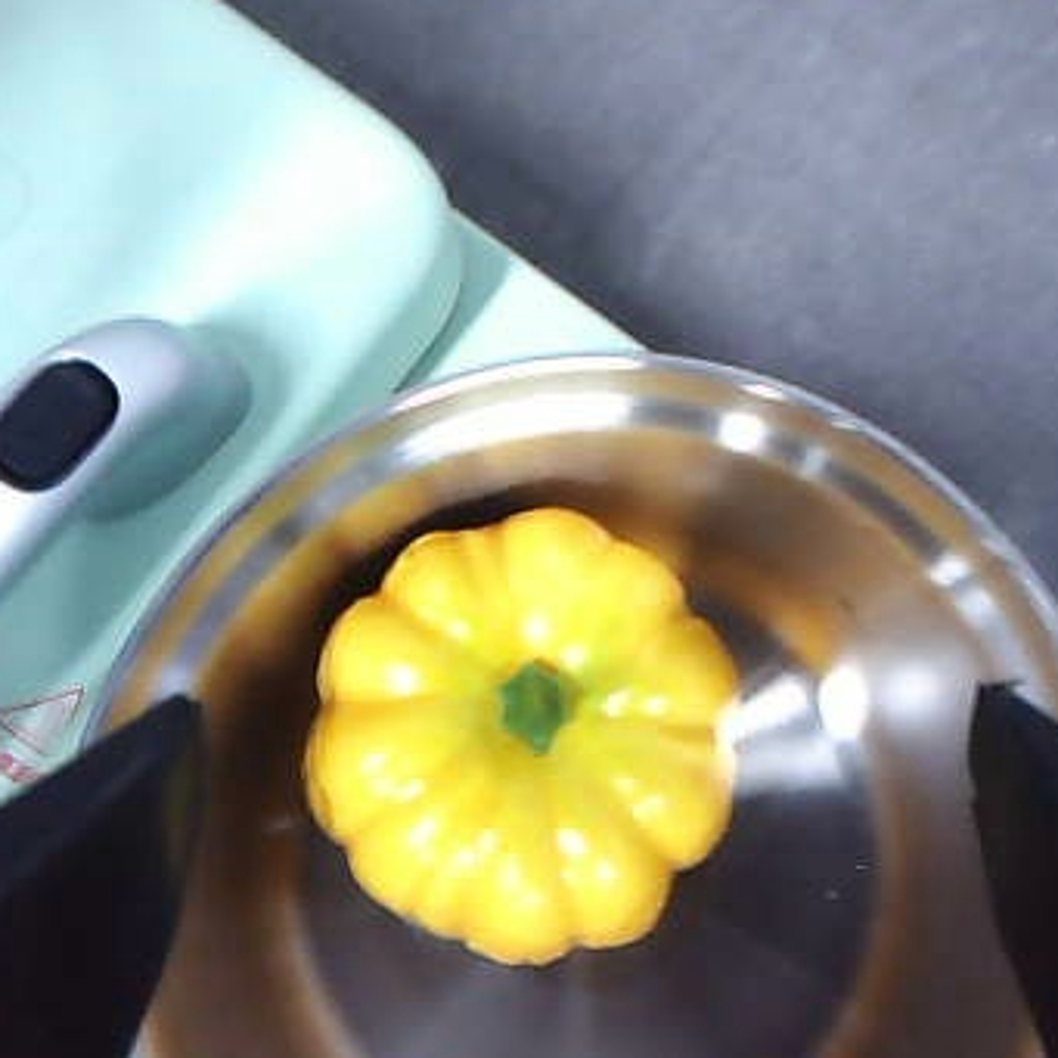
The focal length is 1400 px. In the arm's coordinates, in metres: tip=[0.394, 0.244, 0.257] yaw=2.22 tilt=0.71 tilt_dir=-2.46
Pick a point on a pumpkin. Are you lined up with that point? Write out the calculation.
Pumpkin: pixel (522, 727)
Where the gripper would land, going straight down: (598, 816)
Gap right in the picture ≈ -0.013 m
Gap up in the picture ≈ 0.015 m
Picture right, in the arm's axes = (cos(yaw), sin(yaw)) = (cos(2.22), sin(2.22)) = (-0.605, 0.797)
Picture up, in the arm's axes = (-sin(yaw), cos(yaw)) = (-0.797, -0.605)
Move = gap right · picture right + gap up · picture up = -0.013 · (-0.605, 0.797) + 0.015 · (-0.797, -0.605) = (-0.004, -0.019) m
Goal = tip + move = (0.394, 0.244) + (-0.004, -0.019) = (0.390, 0.225) m
Length of the move = √((-0.004)² + (-0.019)²) = 0.019 m
Lined up (within 0.02 m)? 0.019 < 0.02, so yes
